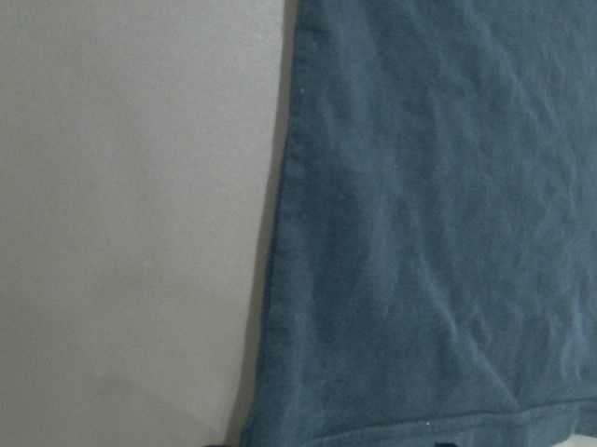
Give the depth of the surface at (349, 55) relative to the camera. In millimetres, please.
159

Give the depth of the surface at (72, 147) relative to the camera. In millimetres, please.
121

Give the depth of the surface at (555, 17) relative to the camera. In millimetres, please.
210

Give the depth of the surface at (282, 428) relative to the camera. In millimetres, please.
156

Give the depth of the surface at (9, 55) relative to the camera. In millimetres, please.
113

Give the depth of the surface at (110, 139) relative to the camera. In millimetres, please.
125

Can you tell how far the surface at (437, 321) is from the camera, in millimetres?
186

